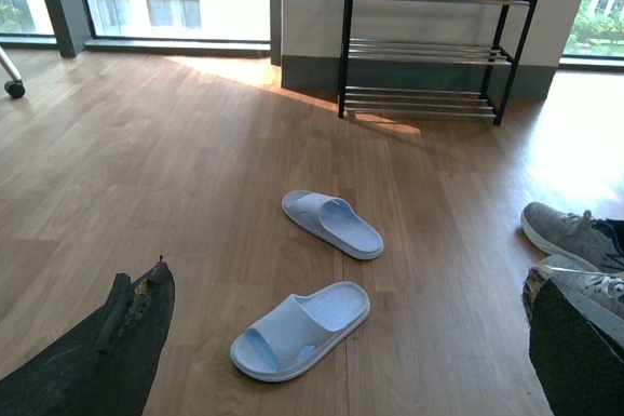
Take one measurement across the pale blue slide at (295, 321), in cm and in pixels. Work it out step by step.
Actual size ≈ 9.8 cm
Edge pixels: (281, 303), (322, 356)
Size in the image = sqrt((322 - 281)^2 + (356 - 303)^2) = 67 px
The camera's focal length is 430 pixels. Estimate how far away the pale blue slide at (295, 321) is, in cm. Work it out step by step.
Depth = focal length * actual size / size in the image = 430 * 9.8 / 67 = 62.9 cm
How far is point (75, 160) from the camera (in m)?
1.096
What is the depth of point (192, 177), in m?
1.035
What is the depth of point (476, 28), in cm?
139.8
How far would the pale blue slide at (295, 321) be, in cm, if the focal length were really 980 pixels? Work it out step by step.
Depth = focal length * actual size / size in the image = 980 * 9.8 / 67 = 143.3 cm
